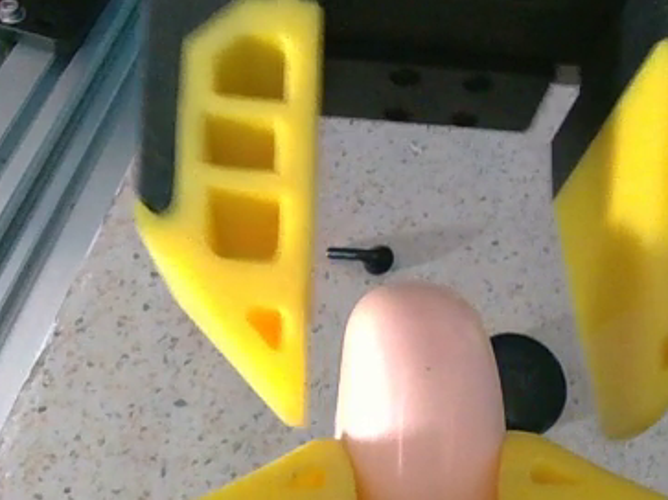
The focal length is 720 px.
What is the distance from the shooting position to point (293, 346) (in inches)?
4.12

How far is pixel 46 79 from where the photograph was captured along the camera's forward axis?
39.4 cm

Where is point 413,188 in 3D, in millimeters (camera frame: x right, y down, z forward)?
(43, -34, 389)

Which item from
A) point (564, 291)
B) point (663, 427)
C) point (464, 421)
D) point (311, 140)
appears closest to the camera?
point (464, 421)

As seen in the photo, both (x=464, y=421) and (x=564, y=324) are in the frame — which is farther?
(x=564, y=324)

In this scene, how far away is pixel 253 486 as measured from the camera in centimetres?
8.0

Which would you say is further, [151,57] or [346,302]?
[346,302]

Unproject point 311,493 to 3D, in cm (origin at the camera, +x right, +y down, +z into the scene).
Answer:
(-0.2, 2.6, 7.8)

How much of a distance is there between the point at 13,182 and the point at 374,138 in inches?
7.17

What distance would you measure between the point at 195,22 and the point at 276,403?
57mm

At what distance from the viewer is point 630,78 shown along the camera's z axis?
118mm

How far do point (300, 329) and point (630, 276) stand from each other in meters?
0.05

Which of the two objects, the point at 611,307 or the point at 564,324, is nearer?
the point at 611,307

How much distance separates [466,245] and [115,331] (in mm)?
176

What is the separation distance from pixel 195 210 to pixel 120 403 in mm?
234

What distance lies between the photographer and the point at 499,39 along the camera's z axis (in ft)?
0.46

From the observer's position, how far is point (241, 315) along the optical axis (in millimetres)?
104

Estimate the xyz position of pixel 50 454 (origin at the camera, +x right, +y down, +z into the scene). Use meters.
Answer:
(-0.111, 0.081, 0.303)

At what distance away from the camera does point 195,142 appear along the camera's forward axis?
0.10m

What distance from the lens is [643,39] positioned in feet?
0.38

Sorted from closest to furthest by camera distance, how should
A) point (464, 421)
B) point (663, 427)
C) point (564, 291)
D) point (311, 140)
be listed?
1. point (464, 421)
2. point (311, 140)
3. point (663, 427)
4. point (564, 291)

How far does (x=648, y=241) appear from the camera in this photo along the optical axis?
0.11 meters

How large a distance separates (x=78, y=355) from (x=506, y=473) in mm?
276
